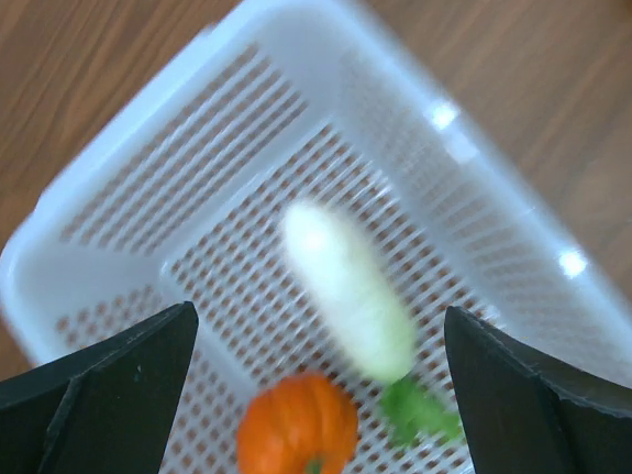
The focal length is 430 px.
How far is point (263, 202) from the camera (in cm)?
32.7
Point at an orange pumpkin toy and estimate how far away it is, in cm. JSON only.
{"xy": [297, 431], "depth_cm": 25.5}
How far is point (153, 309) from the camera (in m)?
0.320
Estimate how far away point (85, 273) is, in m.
0.284
